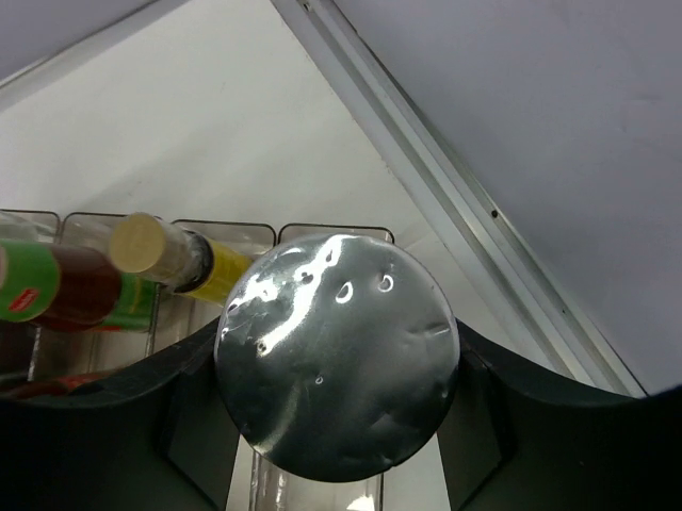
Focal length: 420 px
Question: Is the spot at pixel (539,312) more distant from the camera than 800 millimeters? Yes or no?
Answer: No

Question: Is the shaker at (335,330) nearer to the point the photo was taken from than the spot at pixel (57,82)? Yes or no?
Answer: Yes

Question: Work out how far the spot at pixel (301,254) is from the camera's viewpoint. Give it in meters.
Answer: The spot at pixel (301,254) sits about 0.10 meters away.

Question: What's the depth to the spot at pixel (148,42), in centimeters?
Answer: 39 centimeters, roughly.

